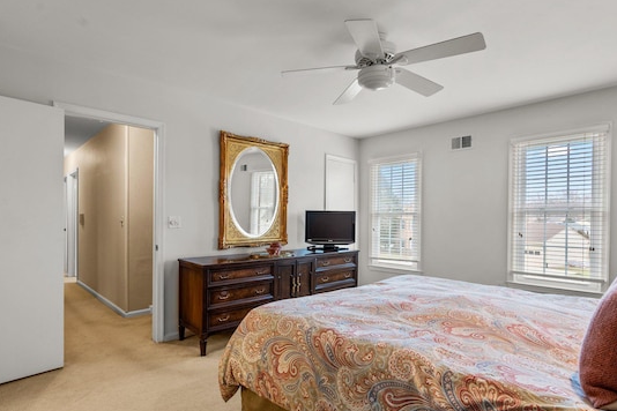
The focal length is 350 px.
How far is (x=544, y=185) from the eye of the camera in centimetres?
394

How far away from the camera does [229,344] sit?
1.97 metres

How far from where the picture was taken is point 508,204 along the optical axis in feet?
13.6

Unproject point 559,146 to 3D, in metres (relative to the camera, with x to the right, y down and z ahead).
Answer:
(2.60, -0.62, 3.85)

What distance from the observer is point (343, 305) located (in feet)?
6.67

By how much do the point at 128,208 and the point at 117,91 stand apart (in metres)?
1.64

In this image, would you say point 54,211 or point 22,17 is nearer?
point 22,17

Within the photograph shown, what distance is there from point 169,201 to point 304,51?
6.13 feet

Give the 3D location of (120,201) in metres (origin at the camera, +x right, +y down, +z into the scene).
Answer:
(-2.40, -0.05, 4.38)

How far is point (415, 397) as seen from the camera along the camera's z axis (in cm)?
125

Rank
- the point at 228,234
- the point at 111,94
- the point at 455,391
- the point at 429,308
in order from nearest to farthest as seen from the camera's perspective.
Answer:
1. the point at 455,391
2. the point at 429,308
3. the point at 111,94
4. the point at 228,234

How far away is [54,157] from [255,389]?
2323 mm

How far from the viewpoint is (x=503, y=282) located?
4160mm

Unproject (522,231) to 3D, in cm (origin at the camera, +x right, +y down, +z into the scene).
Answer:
(236, 29, 406)

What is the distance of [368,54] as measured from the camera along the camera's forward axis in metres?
2.35

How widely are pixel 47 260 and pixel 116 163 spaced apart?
220cm

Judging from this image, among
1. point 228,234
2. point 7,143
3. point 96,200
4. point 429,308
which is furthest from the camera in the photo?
point 96,200

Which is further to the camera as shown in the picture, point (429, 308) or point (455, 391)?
point (429, 308)

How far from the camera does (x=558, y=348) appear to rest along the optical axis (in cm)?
151

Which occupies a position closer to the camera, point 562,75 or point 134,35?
point 134,35

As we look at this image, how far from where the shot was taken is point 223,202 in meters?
3.76

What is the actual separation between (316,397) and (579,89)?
12.6 feet

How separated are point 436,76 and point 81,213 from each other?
5.84 metres
